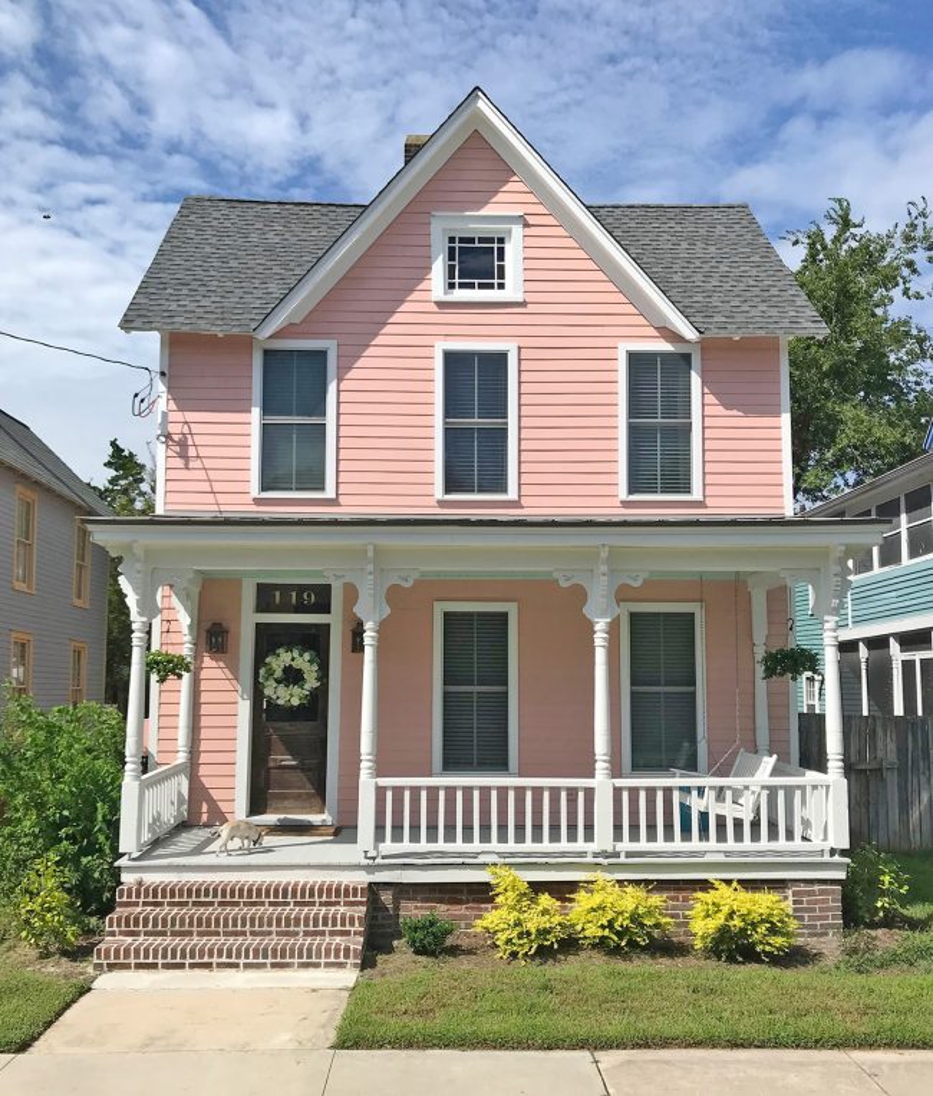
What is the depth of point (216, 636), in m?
10.969
